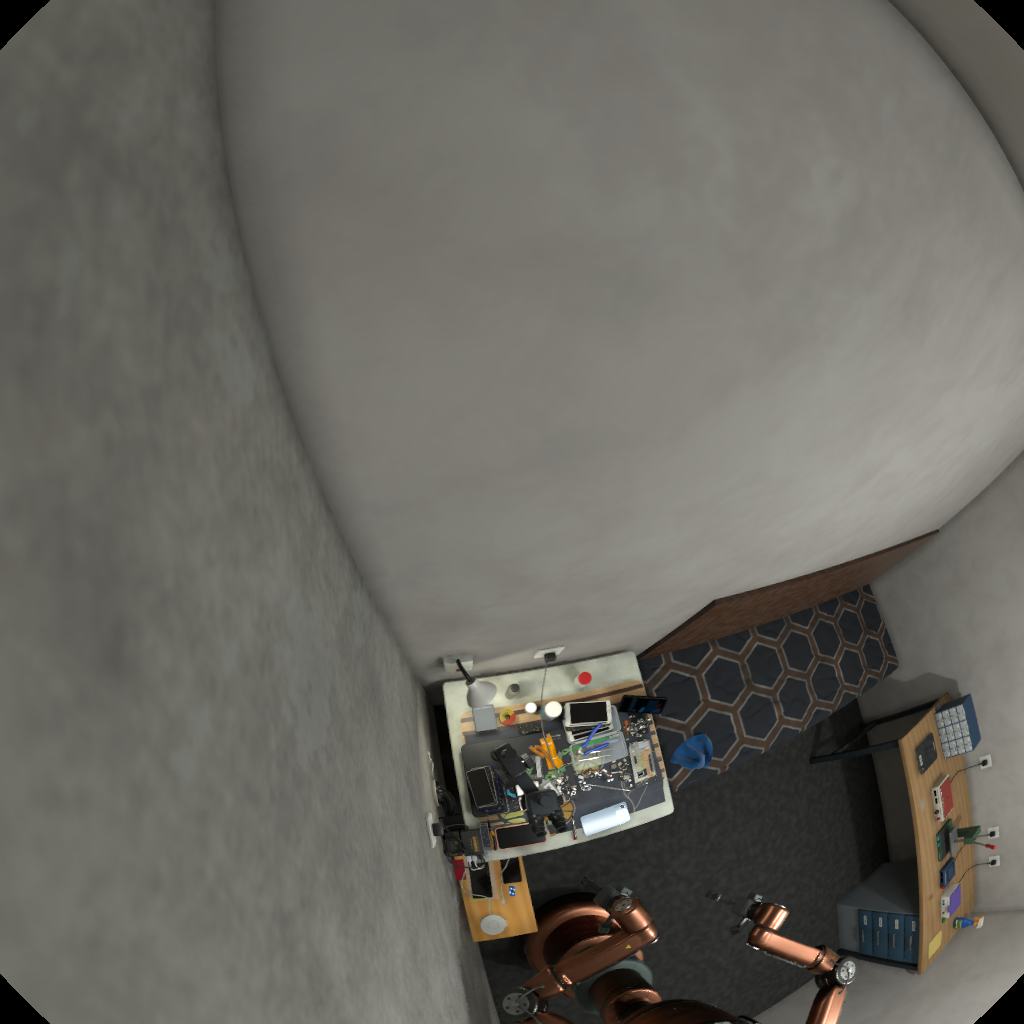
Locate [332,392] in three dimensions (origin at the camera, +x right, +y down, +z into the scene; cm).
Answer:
(-15.0, -10.0, 31.6)

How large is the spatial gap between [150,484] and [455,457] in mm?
309

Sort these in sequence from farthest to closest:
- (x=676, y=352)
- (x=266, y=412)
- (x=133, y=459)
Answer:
1. (x=676, y=352)
2. (x=266, y=412)
3. (x=133, y=459)

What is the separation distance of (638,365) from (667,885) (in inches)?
96.51

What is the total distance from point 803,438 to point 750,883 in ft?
8.436

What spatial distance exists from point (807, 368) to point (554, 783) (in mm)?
1171

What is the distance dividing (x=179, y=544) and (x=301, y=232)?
7.90 inches

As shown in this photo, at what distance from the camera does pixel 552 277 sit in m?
0.267

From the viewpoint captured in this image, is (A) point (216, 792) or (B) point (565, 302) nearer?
(A) point (216, 792)

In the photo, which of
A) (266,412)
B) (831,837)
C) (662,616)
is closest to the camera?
(266,412)

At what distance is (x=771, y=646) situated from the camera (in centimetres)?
176.6

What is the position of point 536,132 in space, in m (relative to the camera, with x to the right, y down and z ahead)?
(0.015, -0.225, 0.174)

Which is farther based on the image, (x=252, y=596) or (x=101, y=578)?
(x=252, y=596)

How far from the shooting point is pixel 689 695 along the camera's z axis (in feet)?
5.288

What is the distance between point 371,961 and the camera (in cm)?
19.4

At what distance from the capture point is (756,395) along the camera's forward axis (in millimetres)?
406

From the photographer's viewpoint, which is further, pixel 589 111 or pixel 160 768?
pixel 589 111

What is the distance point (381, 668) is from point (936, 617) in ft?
9.528

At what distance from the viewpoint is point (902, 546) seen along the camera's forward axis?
137.4 cm

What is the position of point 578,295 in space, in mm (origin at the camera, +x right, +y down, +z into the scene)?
(50, -164, 282)

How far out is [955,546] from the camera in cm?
138.0

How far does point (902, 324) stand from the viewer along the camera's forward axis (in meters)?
0.317

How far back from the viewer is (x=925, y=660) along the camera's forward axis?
1.531m
